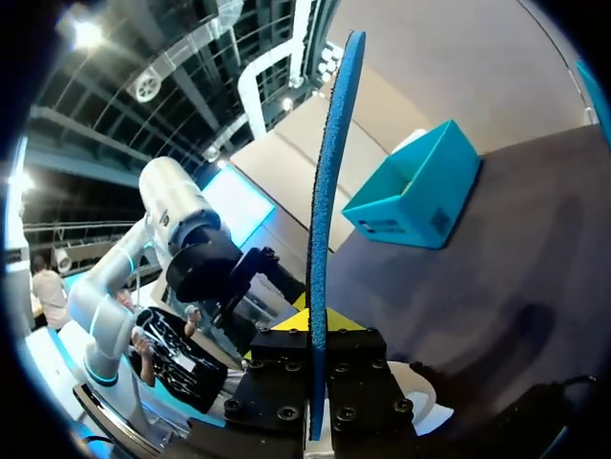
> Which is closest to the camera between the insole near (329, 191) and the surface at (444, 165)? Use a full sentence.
Looking at the insole near (329, 191) and the surface at (444, 165), what sits nearer the lens is the insole near (329, 191).
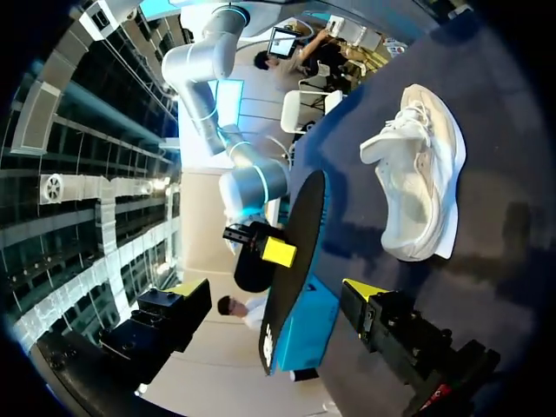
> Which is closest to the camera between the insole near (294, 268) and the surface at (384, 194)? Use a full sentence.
Looking at the insole near (294, 268) and the surface at (384, 194), what sits nearer the lens is the insole near (294, 268).
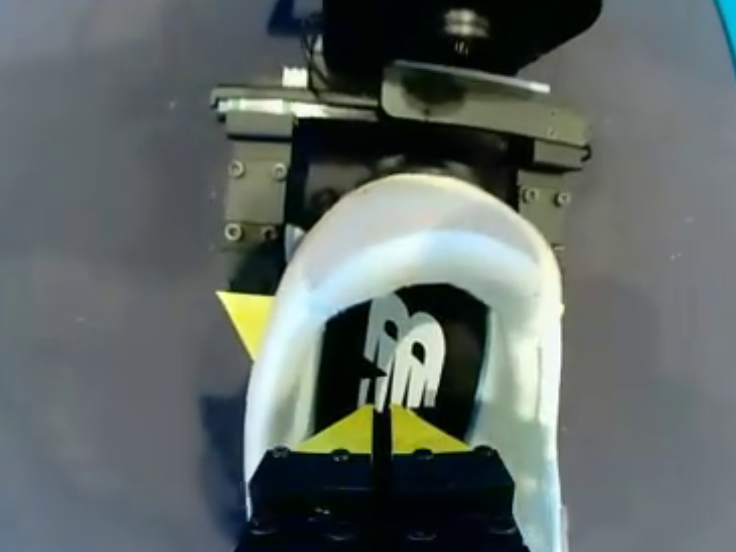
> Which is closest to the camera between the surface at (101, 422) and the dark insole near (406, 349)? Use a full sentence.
Looking at the surface at (101, 422) and the dark insole near (406, 349), what sits nearer the lens is the dark insole near (406, 349).
